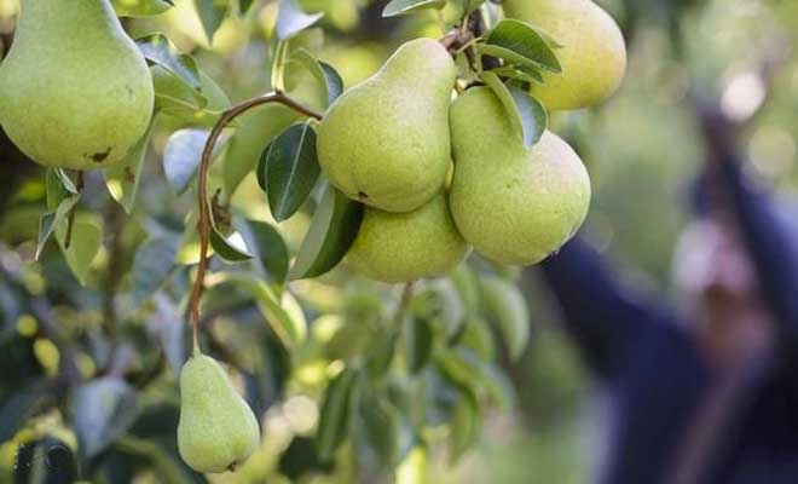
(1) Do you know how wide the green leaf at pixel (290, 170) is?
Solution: 0.030 m
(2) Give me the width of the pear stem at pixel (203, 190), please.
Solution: 0.004 m
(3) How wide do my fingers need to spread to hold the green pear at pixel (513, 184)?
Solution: 0.065 m
